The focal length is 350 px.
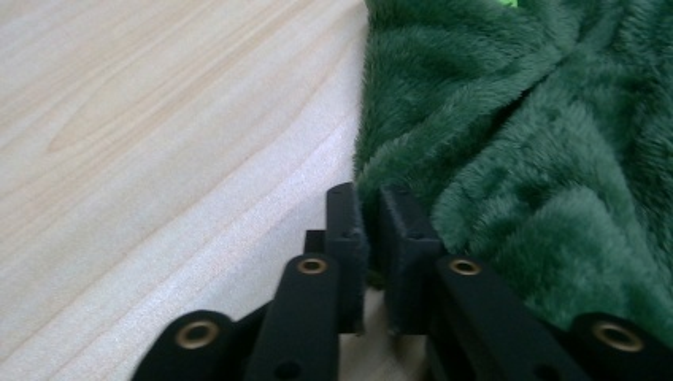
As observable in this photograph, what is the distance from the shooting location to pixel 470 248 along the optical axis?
90 mm

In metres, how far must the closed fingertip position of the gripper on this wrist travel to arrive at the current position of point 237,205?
0.044

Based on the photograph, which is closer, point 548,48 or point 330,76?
point 548,48

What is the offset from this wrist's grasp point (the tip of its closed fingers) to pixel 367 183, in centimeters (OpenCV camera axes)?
(-0.1, -0.9, -1.9)

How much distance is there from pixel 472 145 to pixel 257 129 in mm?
75

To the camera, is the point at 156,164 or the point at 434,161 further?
the point at 156,164

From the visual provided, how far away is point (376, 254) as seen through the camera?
9.3 cm

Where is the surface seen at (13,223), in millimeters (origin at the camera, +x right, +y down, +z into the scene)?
(-108, 11, 115)

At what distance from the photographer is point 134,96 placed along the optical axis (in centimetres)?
13.2

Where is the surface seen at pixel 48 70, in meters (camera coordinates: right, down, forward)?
(-0.114, -0.048, 0.136)

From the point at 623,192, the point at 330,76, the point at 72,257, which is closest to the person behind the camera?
the point at 623,192

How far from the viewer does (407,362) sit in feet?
0.339

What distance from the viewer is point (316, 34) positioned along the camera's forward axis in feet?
0.474

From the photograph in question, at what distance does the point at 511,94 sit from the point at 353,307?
0.073 metres

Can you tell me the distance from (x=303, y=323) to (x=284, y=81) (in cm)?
10.4

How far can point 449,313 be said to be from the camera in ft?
0.205

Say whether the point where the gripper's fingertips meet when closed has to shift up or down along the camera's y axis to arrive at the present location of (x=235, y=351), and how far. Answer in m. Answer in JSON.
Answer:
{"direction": "down", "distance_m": 0.020}

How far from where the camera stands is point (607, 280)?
7.9 centimetres

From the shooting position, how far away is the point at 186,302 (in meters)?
0.107

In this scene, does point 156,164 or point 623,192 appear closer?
point 623,192

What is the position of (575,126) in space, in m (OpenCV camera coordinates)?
(0.066, -0.018, 0.095)

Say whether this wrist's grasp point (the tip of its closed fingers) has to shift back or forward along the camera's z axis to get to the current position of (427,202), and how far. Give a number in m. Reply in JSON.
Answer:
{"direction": "back", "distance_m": 0.018}

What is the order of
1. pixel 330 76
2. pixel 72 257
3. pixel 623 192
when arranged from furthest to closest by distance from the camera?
pixel 330 76
pixel 72 257
pixel 623 192

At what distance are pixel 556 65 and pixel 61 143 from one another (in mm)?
170

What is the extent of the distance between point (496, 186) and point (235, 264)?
0.268ft

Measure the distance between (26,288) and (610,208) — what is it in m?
0.171

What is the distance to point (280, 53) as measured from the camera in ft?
0.462
